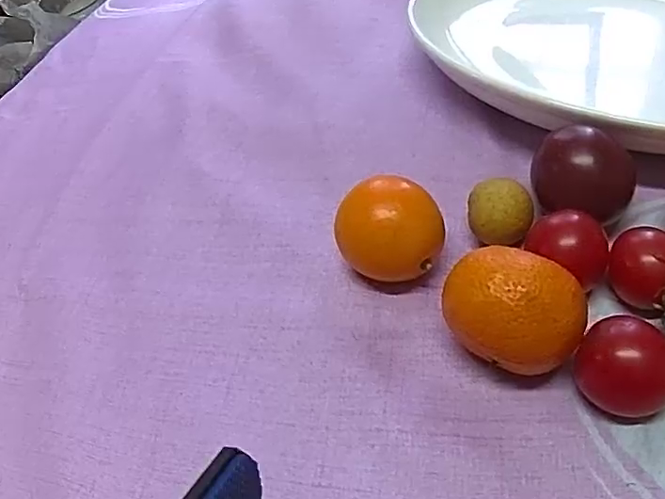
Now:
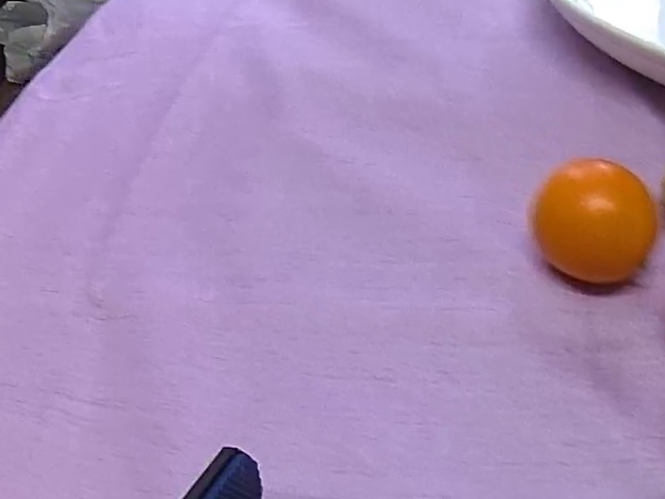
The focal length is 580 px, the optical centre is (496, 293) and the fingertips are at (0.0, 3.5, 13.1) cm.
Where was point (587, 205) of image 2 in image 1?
[373, 214]
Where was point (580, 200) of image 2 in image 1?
[369, 210]
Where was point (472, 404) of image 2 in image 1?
[269, 376]
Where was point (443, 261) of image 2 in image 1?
[274, 262]
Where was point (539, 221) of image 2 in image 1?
[337, 228]
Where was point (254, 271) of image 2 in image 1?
[137, 267]
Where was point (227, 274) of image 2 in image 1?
[117, 269]
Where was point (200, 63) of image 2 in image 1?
[131, 94]
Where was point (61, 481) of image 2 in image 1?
out of view
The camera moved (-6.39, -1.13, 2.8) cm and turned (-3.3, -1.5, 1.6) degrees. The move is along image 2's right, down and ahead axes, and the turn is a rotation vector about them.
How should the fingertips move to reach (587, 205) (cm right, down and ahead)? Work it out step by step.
In image 1: (373, 214)
Lens distortion: small
Corrected for the turn = (373, 214) rotated by (3.3, 1.5, -1.6) degrees = (385, 183)
Disparity in x = 385 - 587 = -202 px
Pixels from centre = 385 - 496 = -111 px
Depth = (focal length * move right - pixels from centre * move ahead) / disparity = (580 * (-6.39) - (-111) * 2.8) / (-202) = (-3706.2 - (-310.8)) / (-202) = -3395.4 / (-202) = 16.8 cm
Right of the camera = (x - centre x) * depth / focal length = (587 - 496) * 16.8 / 580 = 2.6 cm
Down from the camera = (y - centre y) * depth / focal length = (205 - 293) * 16.8 / 580 = -2.5 cm
From the fingertips = (right, down, depth) - fingertips = (2.6, -2.5, 16.8) - (0.0, 3.5, 13.1) = (2.6, -6.0, 3.7) cm
Would the fingertips close on that exact spot? no
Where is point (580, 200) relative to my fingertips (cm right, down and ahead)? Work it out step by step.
In image 1: (369, 210)
Lens distortion: small
Corrected for the turn = (369, 210) rotated by (3.3, 1.5, -1.6) degrees = (381, 180)
Disparity in x = 381 - 580 = -199 px
Pixels from centre = 381 - 496 = -115 px
Depth = (focal length * move right - pixels from centre * move ahead) / disparity = (580 * (-6.39) - (-115) * 2.8) / (-199) = (-3706.2 - (-322)) / (-199) = -3384.2 / (-199) = 17.0 cm
Right of the camera = (x - centre x) * depth / focal length = (580 - 496) * 17.0 / 580 = 2.5 cm
Down from the camera = (y - centre y) * depth / focal length = (200 - 293) * 17.0 / 580 = -2.7 cm
From the fingertips = (right, down, depth) - fingertips = (2.5, -2.7, 17.0) - (0.0, 3.5, 13.1) = (2.5, -6.2, 3.9) cm
Would the fingertips close on that exact spot? no
